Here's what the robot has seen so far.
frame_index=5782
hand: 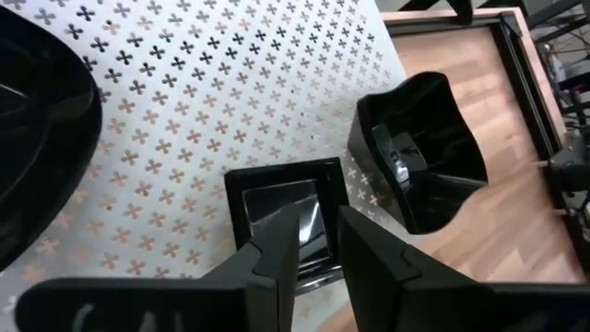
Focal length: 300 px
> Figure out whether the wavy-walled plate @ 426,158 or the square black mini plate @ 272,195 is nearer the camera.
square black mini plate
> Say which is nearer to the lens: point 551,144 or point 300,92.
point 300,92
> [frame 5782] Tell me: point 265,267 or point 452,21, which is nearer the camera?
point 265,267
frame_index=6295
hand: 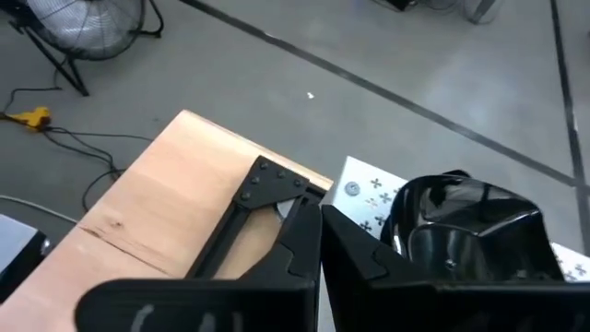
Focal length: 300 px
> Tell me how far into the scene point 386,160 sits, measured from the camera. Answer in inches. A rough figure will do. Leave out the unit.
59
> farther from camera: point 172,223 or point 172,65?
point 172,65
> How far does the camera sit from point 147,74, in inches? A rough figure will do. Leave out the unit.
57
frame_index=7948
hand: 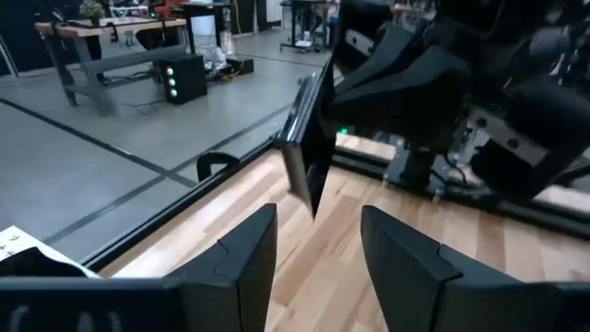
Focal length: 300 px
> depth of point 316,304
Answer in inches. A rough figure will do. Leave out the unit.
16
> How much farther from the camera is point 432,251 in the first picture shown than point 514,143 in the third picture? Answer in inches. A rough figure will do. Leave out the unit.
10
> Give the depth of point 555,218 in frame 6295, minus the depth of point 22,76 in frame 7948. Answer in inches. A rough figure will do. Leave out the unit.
-101
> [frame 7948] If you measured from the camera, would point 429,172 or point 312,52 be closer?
point 429,172
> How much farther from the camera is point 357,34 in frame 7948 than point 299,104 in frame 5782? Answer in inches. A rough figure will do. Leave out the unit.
2
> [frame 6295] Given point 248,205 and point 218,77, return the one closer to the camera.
point 248,205
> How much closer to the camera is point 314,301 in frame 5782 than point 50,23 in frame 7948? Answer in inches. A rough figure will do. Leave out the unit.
101
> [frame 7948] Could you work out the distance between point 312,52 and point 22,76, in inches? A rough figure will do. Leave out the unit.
174
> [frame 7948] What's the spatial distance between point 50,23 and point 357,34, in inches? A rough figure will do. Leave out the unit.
143
